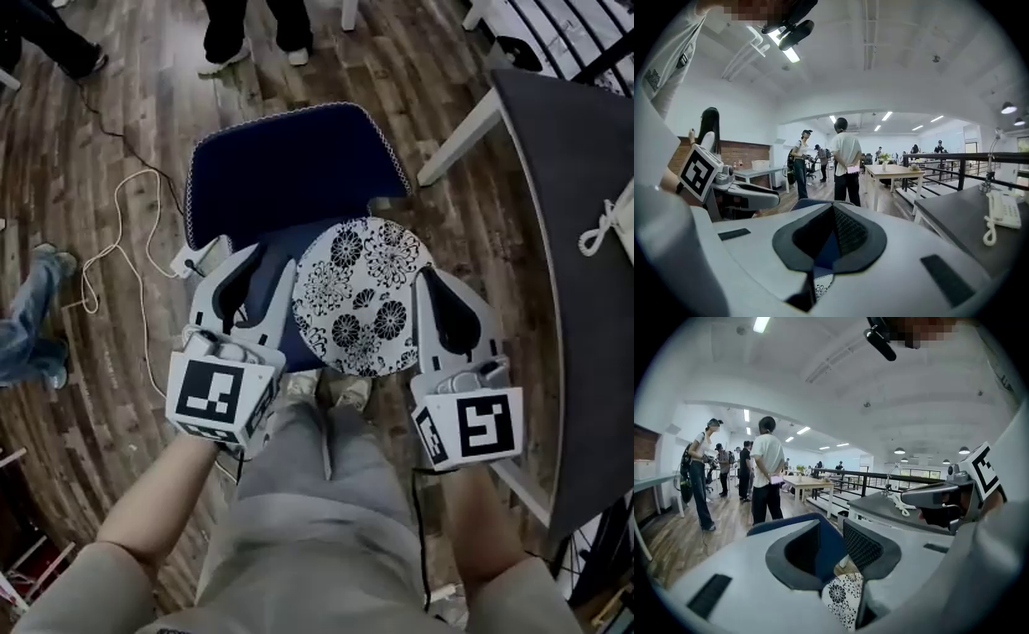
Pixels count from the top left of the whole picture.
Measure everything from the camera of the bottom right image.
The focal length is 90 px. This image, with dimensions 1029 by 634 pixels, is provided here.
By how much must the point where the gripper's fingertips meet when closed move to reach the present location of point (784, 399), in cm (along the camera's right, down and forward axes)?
(-113.7, -184.4, 163.3)

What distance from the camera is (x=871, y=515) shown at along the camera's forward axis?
22.86 inches

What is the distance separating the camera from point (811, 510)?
7.044 feet

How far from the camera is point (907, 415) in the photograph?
113.60 inches

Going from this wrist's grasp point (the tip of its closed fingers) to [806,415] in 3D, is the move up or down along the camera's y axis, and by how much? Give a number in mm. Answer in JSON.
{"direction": "up", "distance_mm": 1642}

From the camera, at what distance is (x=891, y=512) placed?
54.4 centimetres

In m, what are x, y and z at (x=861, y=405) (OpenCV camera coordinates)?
(1.196, -2.735, 3.107)

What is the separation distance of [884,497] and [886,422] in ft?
14.911

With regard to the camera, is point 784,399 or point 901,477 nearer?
point 901,477

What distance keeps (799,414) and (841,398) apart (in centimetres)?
191.2

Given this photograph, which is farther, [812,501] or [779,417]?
[812,501]

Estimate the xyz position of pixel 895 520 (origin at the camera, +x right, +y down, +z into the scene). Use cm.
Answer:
(38.0, 27.3, 46.2)

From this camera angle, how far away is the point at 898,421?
11.417 feet

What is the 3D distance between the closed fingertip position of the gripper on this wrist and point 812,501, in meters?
2.611

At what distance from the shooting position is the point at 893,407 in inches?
107.94

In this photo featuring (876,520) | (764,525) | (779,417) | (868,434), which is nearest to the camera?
(764,525)

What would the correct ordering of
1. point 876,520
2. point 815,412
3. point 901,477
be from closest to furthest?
point 876,520 → point 901,477 → point 815,412

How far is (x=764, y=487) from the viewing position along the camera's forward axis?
2.978 feet

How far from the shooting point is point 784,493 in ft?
10.620

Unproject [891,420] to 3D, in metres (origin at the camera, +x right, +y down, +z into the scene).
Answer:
(2.819, -2.522, 3.596)

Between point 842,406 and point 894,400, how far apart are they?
6.419 feet

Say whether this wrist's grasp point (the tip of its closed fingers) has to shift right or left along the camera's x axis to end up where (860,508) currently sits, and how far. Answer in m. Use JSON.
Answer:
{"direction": "right", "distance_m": 0.201}

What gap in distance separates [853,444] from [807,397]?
256.3 centimetres

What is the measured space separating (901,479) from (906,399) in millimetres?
3257

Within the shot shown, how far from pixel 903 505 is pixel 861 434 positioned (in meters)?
4.332

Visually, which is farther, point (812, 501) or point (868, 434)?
point (868, 434)

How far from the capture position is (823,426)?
2.684 meters
